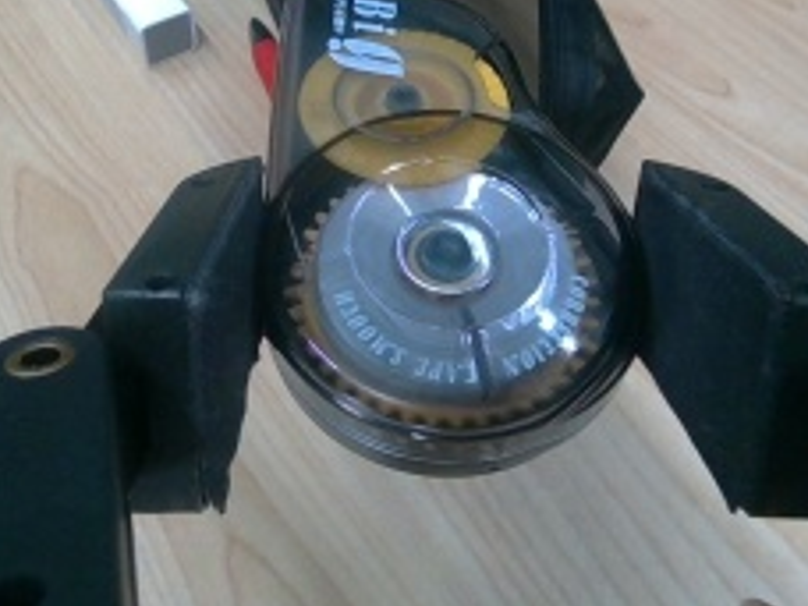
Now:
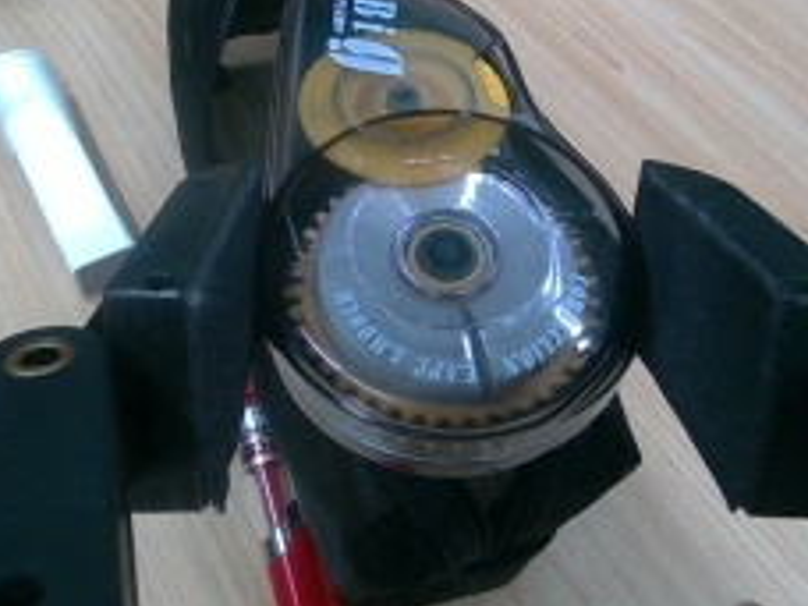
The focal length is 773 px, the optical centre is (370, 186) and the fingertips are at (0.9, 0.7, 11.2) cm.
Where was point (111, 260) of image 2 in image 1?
[172, 23]
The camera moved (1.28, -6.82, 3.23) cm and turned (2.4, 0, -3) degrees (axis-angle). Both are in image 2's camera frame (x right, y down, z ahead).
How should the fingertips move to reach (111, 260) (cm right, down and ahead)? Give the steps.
Match in image 1: (172, 23)
Lens distortion: small
With the camera's turn undone = (172, 23) rotated by (-2.4, 0, 3) degrees = (182, 47)
Shift in y = 47 - 260 = -213 px
Pixels from centre = 47 - 186 = -139 px
Depth = (focal length × move down - pixels from centre × move ahead) / shift = (773 × (-6.82) - (-139) × 3.23) / (-213) = (-5271.86 - (-448.97)) / (-213) = -4822.89 / (-213) = 22.6 cm
Right of the camera = (x - centre x) × depth / focal length = (111 - 370) × 22.6 / 773 = -7.6 cm
Down from the camera = (y - centre y) × depth / focal length = (260 - 186) × 22.6 / 773 = 2.2 cm
From the fingertips = (right, down, depth) - fingertips = (-7.6, 2.2, 22.6) - (0.9, 0.7, 11.2) = (-8.5, 1.5, 11.4) cm
Between the fingers? no
